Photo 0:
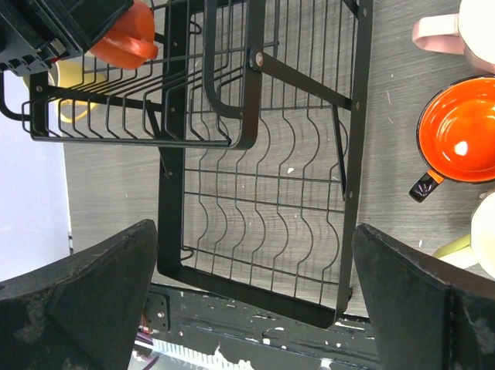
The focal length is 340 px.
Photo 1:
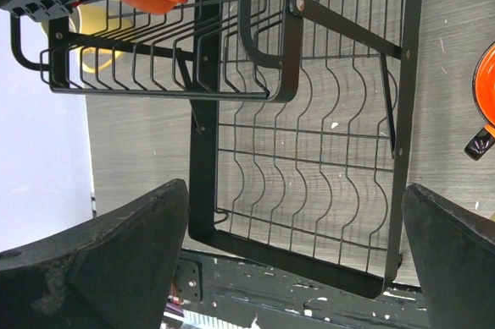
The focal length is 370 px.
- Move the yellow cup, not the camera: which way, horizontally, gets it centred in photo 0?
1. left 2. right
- 2.
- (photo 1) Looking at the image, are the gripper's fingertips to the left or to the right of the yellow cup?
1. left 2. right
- 2.
